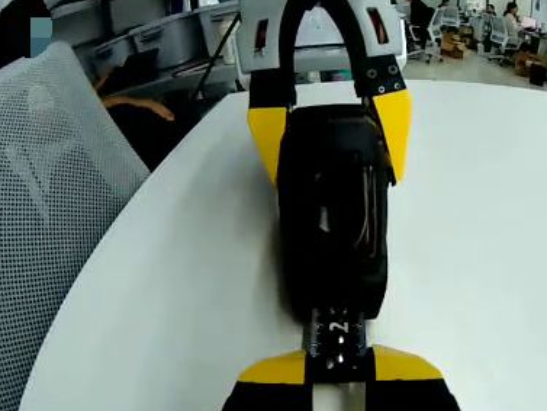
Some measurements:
Guess how far the spot at 179,286 is from the lens. In mm, please.
around 183mm
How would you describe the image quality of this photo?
Brightly lit but somewhat soft and low in detail.
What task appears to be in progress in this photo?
A black object appears to be being handled with grippers above a white table.
For this image, determine the depth of the case located at 331,211. In mm, please.
around 118mm
Using depth, how far is the spot at 192,224 from the spot at 102,212 in mm?
around 122mm
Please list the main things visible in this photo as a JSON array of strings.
["white table", "grey mesh chair", "black object", "yellow-tipped gripper fingers", "storage bins", "office chairs", "cardboard boxes", "people"]
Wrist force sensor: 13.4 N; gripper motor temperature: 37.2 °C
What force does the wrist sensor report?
13.4 N
